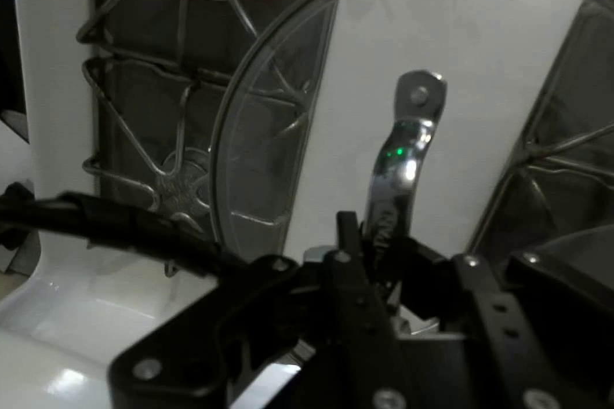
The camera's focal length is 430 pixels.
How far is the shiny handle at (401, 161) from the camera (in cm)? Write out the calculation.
Actual size ~ 6.6 cm
Opposite edges: (378, 247), (427, 71)
Size in the image = sqrt((427 - 378)**2 + (247 - 71)**2) = 183 px
Depth = focal length * actual size / size in the image = 430 * 6.6 / 183 = 15.5 cm
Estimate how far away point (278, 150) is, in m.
0.40
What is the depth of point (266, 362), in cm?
12.1
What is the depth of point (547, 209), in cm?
36.1
